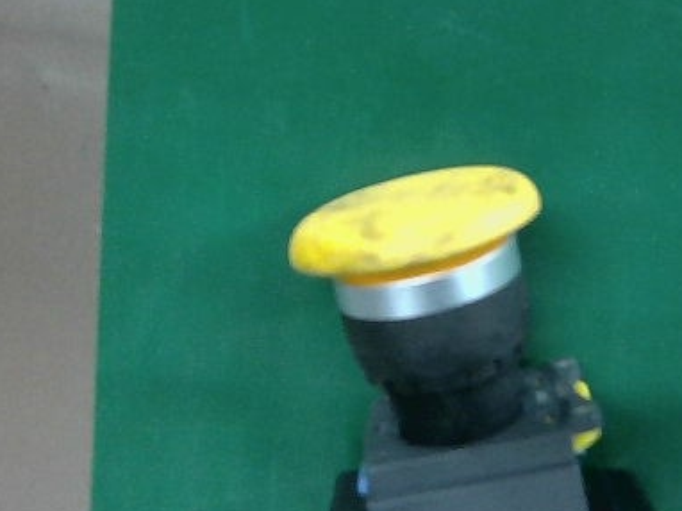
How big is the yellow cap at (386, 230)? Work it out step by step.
Real size ≈ 3.9 cm
Edge pixels: (290, 251), (539, 197)
Apparent size = sqrt((539 - 290)^2 + (251 - 197)^2) = 255 px
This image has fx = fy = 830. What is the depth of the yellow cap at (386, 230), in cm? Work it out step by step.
Distance = focal length * real size / apparent size = 830 * 3.9 / 255 = 12.7 cm
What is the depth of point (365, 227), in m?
0.120
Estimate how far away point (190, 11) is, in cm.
13.3
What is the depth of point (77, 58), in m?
0.208
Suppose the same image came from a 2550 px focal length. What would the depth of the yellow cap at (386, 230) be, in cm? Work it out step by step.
Distance = focal length * real size / apparent size = 2550 * 3.9 / 255 = 39.0 cm
